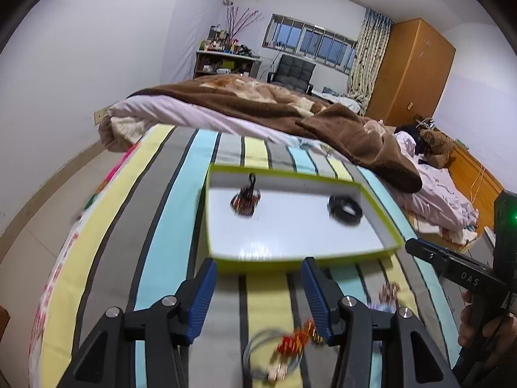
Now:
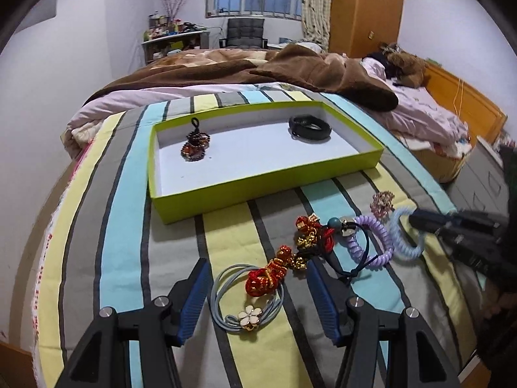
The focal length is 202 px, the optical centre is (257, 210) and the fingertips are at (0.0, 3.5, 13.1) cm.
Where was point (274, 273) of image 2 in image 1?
[297, 339]
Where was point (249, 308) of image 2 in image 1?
[274, 366]
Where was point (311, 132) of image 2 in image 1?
[347, 215]
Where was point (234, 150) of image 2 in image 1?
[280, 216]
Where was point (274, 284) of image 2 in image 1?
[295, 348]
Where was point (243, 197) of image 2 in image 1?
[283, 268]
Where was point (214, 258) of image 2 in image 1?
[253, 319]
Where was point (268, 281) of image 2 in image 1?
[292, 344]
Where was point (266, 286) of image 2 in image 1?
[289, 349]
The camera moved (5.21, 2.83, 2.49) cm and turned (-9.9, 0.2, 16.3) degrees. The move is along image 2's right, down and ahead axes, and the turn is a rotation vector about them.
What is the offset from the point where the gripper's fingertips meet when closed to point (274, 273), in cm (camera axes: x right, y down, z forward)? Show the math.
Match in image 1: (297, 339)
Lens distortion: too large to triangulate
Depth by eye ~ 13.8 cm
Right of the camera ~ 1.2 cm
Down from the camera ~ 4.5 cm
Offset = (right, down, depth) - fingertips = (1.2, 4.5, 13.8) - (0.0, 3.5, 13.1) = (1.2, 1.0, 0.7) cm
Between the fingers? maybe
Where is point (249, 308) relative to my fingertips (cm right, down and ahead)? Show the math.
Match in image 1: (274, 366)
Lens distortion: too large to triangulate
Depth by eye ~ 12.2 cm
Right of the camera ~ -0.5 cm
Down from the camera ~ 6.5 cm
Offset = (right, down, depth) - fingertips = (-0.5, 6.5, 12.2) - (0.0, 3.5, 13.1) = (-0.5, 3.0, -0.9) cm
Between the fingers? no
